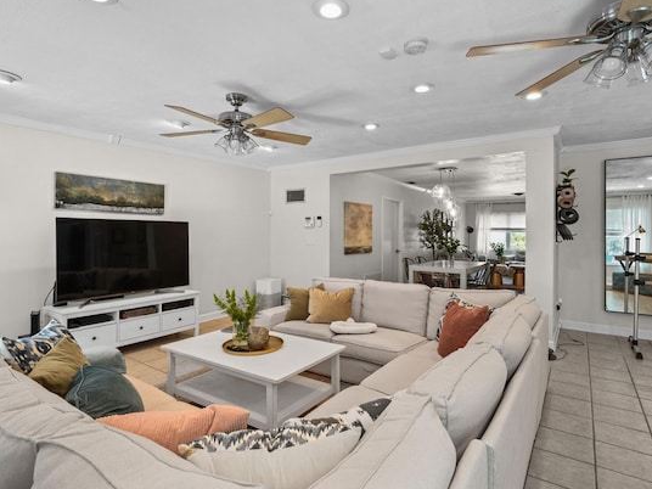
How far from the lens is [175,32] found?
2.14 metres

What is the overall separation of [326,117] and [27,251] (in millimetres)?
3430

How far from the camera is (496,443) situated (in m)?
1.12

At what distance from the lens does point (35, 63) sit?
101 inches

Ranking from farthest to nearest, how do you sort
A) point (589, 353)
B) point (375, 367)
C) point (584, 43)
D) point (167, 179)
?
point (167, 179) → point (589, 353) → point (375, 367) → point (584, 43)

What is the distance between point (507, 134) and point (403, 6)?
290cm

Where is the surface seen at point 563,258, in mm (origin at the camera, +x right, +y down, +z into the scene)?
(3359, 199, 5091)

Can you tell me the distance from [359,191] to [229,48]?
4488mm

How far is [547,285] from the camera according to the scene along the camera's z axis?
4.07 m

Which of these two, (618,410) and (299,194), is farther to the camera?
(299,194)

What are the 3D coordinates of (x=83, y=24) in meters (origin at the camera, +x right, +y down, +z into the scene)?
(-1.38, -1.25, 2.07)

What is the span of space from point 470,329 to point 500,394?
3.64 ft

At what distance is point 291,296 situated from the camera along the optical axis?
3.81 m

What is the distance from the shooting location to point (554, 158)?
13.4 ft

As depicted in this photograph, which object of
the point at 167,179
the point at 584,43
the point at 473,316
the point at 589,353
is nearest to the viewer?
the point at 584,43

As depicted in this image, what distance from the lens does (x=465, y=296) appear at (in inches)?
124

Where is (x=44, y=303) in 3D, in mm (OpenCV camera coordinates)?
(-3039, 638, 3958)

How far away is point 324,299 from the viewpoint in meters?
3.63

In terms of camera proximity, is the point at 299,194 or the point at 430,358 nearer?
the point at 430,358

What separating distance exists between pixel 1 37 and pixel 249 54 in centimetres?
146

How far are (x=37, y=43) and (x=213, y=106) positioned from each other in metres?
1.31

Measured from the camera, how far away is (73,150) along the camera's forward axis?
4.16 m

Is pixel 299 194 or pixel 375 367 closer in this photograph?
pixel 375 367
